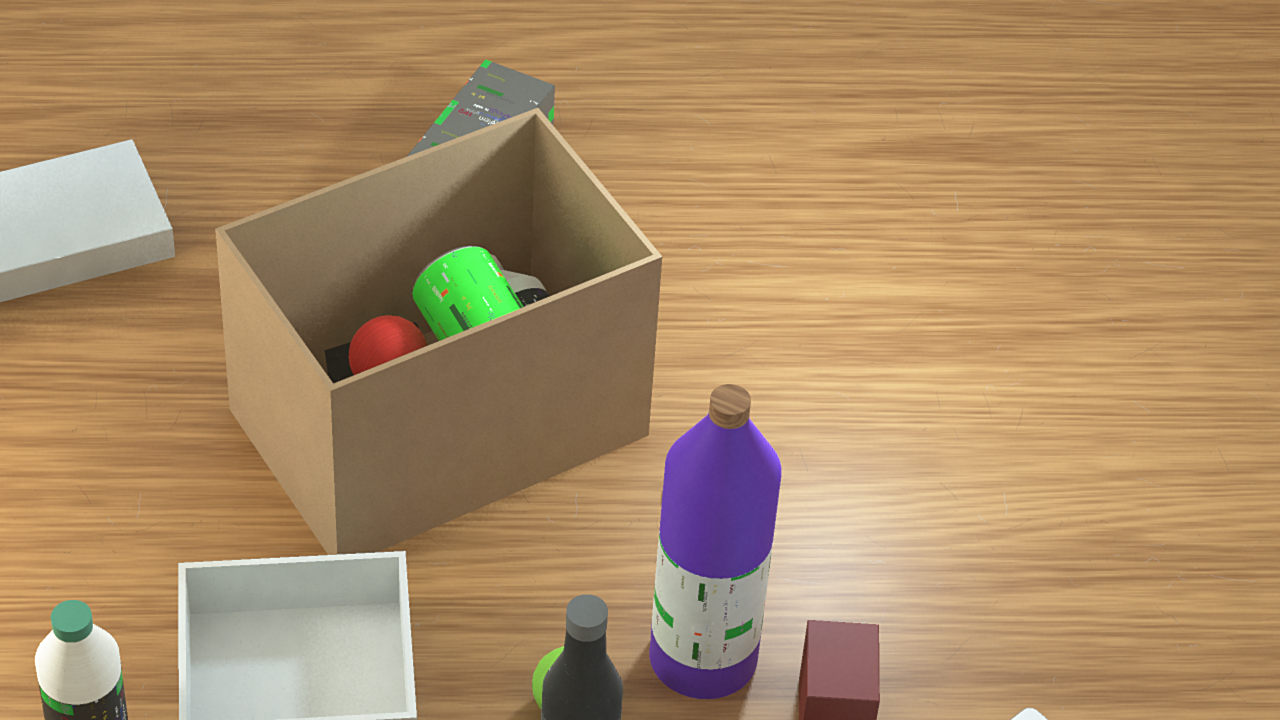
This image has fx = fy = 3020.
| lens-to-box located at [839, 671] distance (m) | 2.3 |
| camera-to-bottle located at [79, 668] distance (m) | 2.2 |
| viewer distance to point [546, 447] (m) | 2.5 |
| point [504, 2] distance to camera (m) | 3.0 |
| distance from camera to point [105, 442] (m) | 2.6 |
| the box located at [839, 671] → the bottle located at [79, 668] length (m) | 0.6 |
